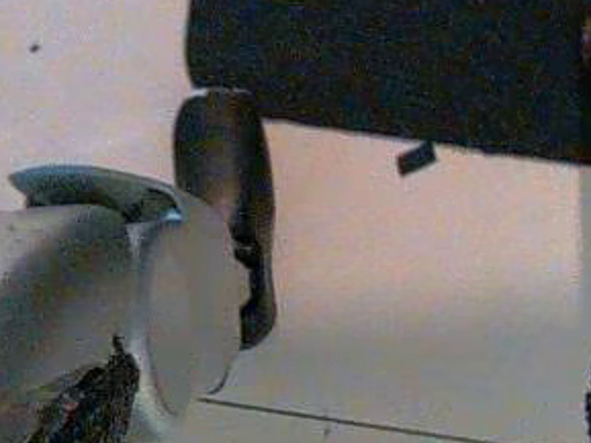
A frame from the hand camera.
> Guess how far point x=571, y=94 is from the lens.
600 mm
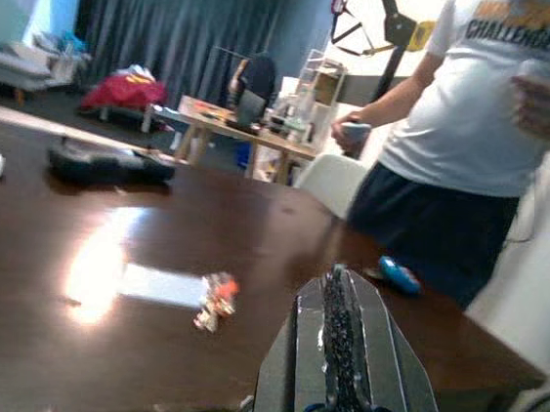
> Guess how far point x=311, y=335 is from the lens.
81 mm
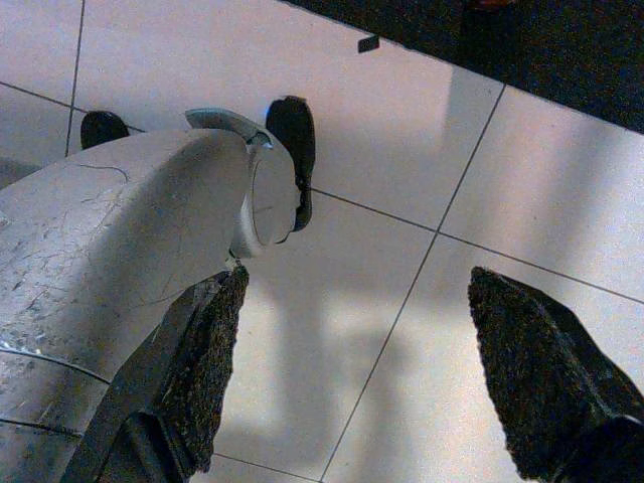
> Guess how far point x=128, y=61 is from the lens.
577 mm
